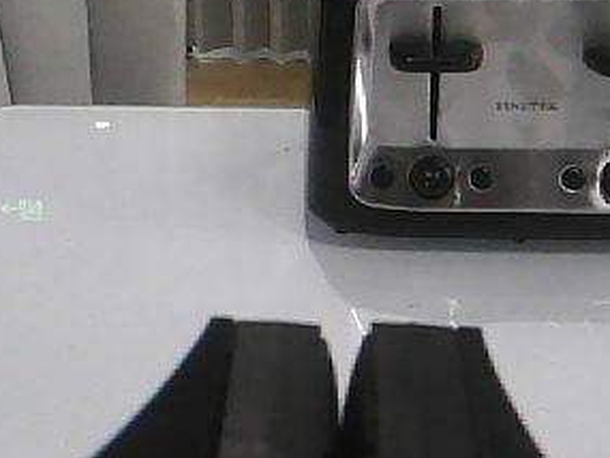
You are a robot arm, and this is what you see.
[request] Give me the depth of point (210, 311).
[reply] 57.8 cm
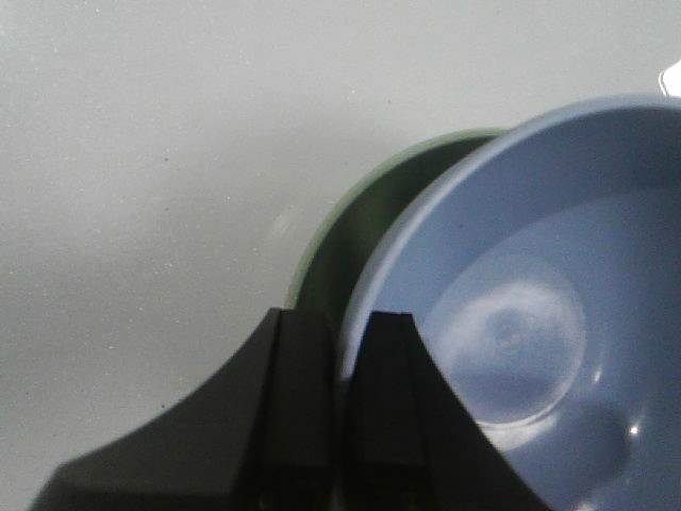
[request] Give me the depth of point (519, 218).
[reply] 14.9 cm
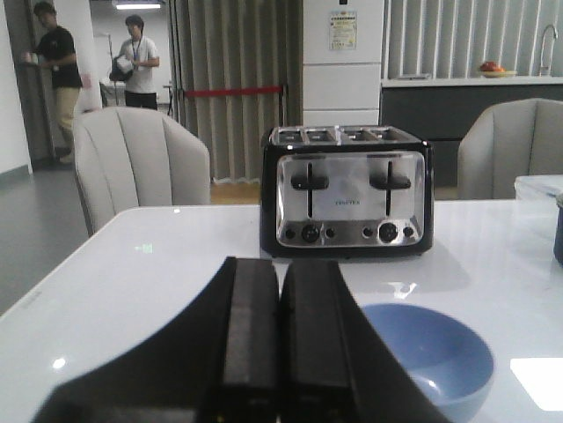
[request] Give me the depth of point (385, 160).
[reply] 61.9 cm
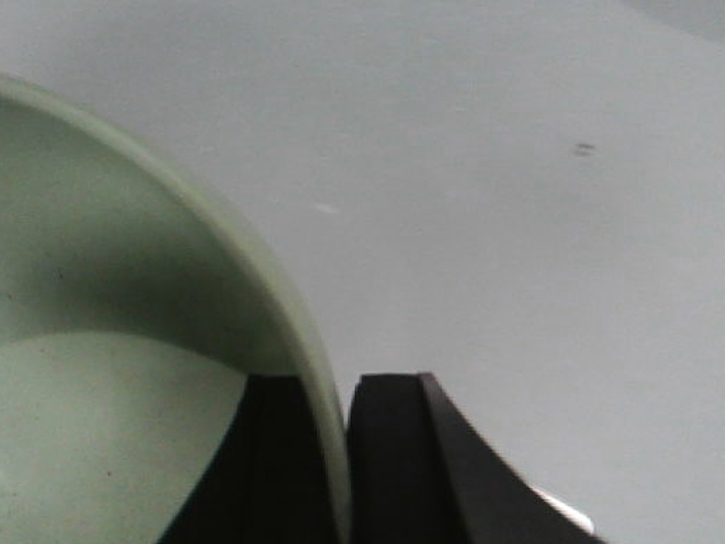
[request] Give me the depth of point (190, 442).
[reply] 15.4 cm
